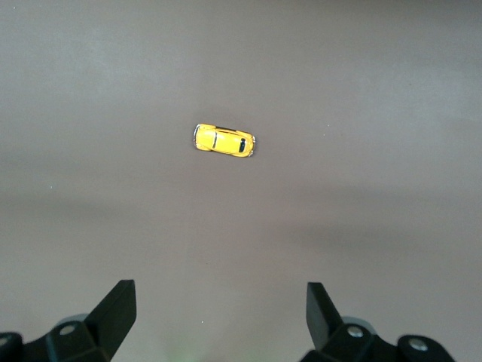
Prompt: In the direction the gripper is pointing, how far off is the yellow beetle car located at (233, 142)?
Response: About 36.8 cm.

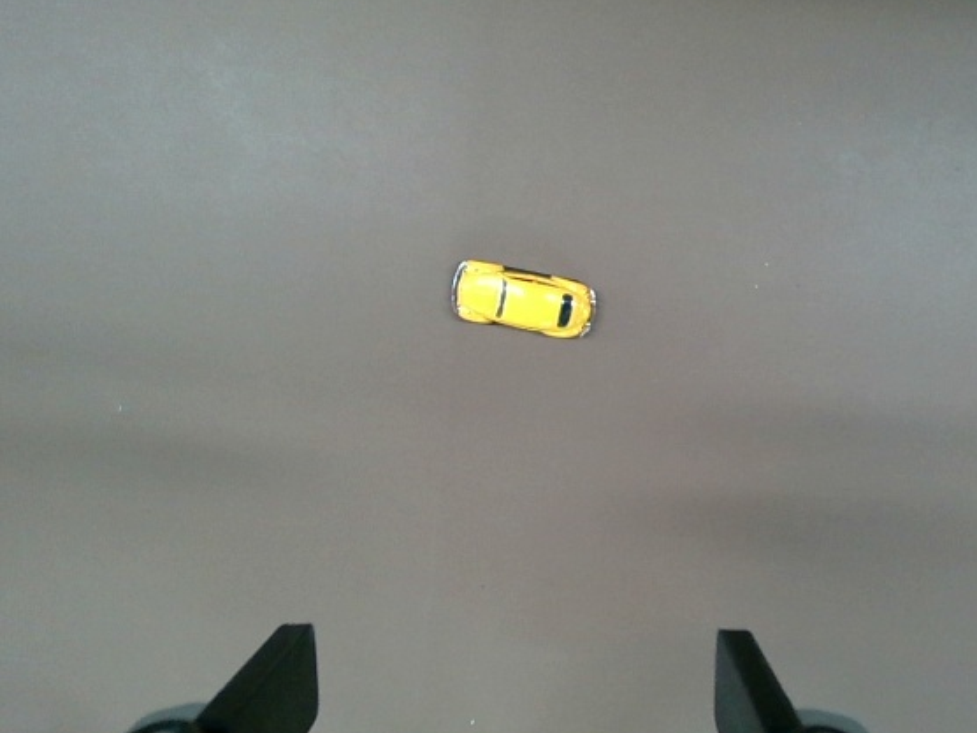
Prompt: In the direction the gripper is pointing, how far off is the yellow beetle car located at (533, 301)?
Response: About 36.9 cm.

